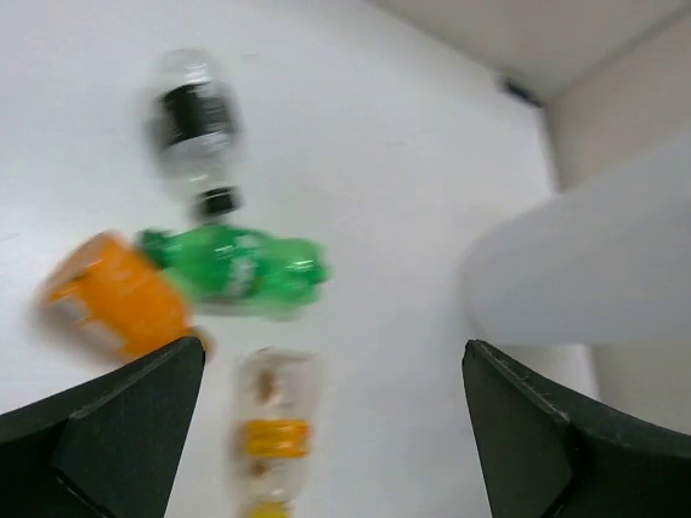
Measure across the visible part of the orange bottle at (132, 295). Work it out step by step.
Real size: about 6.2 cm
Edges: (97, 339), (155, 269)
Size in pixels = sqrt((155 - 97)^2 + (339 - 269)^2) = 91 px
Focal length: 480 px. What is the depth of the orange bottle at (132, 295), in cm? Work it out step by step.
Depth = focal length * real size / size in pixels = 480 * 6.2 / 91 = 32.7 cm
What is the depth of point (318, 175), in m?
0.53
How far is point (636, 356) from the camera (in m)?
0.77
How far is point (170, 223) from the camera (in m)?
0.41
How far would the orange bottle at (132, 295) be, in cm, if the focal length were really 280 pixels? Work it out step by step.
Depth = focal length * real size / size in pixels = 280 * 6.2 / 91 = 19.1 cm
